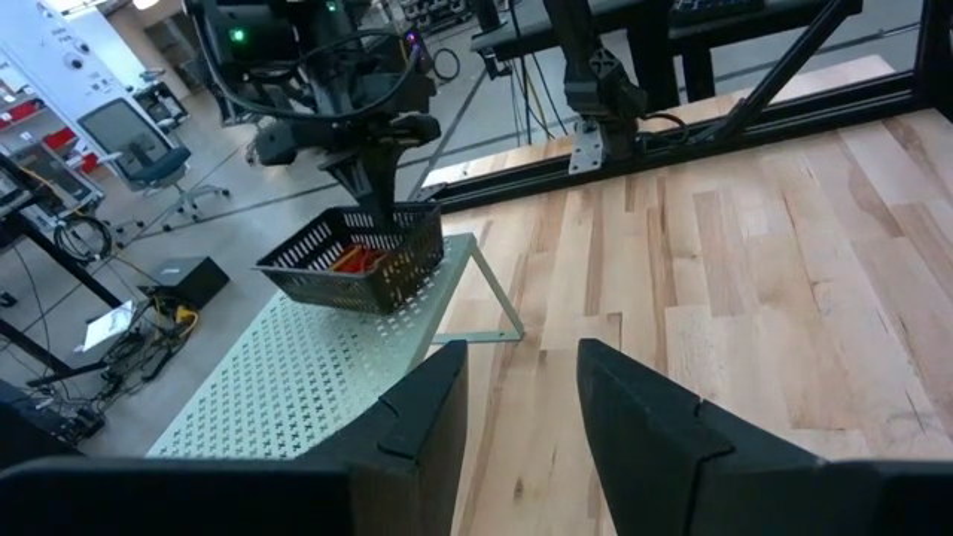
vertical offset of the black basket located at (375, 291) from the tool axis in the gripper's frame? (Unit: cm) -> It's 9.5 centimeters down in the gripper's frame.
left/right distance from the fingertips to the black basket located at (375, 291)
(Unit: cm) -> It comes to 9.8 centimeters left.
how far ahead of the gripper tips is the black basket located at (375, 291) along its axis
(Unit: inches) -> Estimated 10.7 inches.
